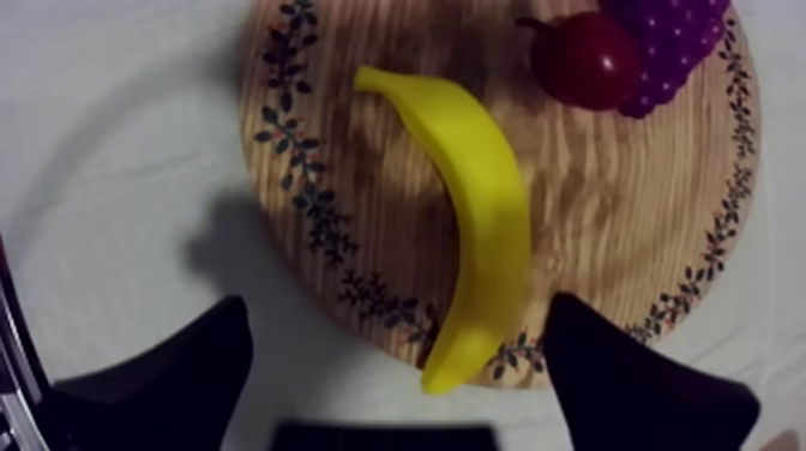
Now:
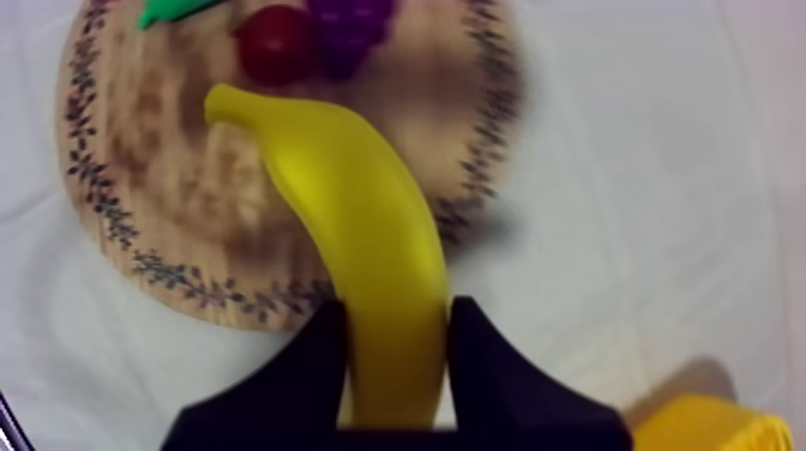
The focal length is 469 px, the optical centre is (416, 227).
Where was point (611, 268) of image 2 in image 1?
[762, 340]
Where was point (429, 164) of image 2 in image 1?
[682, 228]
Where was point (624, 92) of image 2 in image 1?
[805, 185]
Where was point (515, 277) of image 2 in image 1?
[704, 343]
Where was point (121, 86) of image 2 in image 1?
[358, 38]
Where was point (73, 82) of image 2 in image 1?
[281, 9]
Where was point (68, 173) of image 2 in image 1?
[252, 138]
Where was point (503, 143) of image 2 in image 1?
[737, 219]
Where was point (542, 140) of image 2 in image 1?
[752, 219]
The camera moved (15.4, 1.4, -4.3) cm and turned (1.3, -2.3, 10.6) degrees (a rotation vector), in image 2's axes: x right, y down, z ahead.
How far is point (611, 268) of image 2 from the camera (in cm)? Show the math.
In image 1: (762, 340)
Lens distortion: too large to triangulate
Estimated depth ≈ 31.1 cm
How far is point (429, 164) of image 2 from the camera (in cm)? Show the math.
In image 1: (682, 228)
Lens distortion: too large to triangulate
Estimated depth ≈ 27.5 cm
